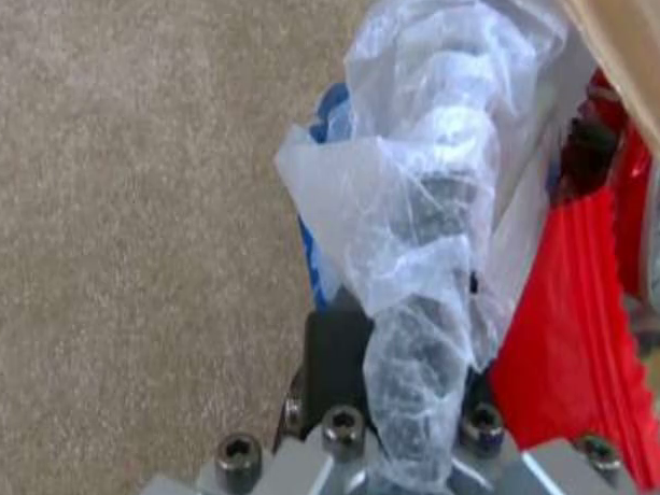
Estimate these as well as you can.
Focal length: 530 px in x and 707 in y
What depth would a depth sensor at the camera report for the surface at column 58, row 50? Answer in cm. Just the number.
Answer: 45.2
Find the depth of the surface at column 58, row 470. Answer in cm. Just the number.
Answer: 34.4
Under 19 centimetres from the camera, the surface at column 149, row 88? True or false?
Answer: False
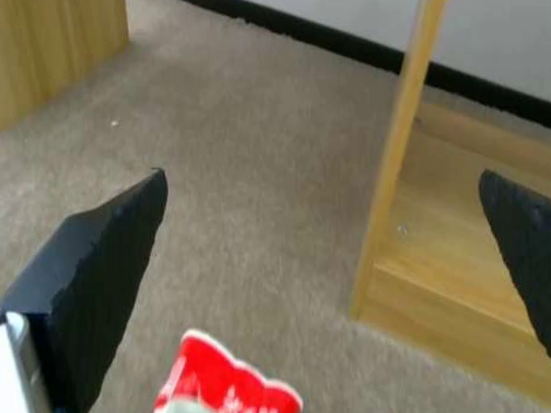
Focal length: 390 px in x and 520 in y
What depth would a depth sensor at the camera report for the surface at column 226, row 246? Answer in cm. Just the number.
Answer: 60.9
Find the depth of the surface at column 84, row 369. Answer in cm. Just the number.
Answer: 8.3
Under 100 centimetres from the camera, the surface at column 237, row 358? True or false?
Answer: True
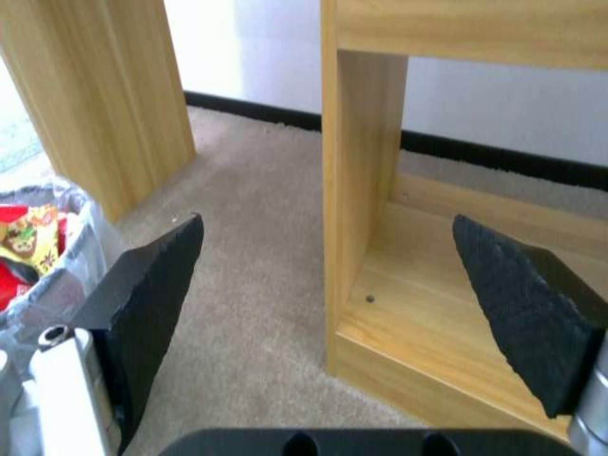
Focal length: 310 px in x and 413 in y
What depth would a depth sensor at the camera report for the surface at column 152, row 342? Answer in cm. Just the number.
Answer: 8.5
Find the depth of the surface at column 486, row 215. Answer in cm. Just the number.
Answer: 59.1
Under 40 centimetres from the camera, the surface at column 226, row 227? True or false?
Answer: False
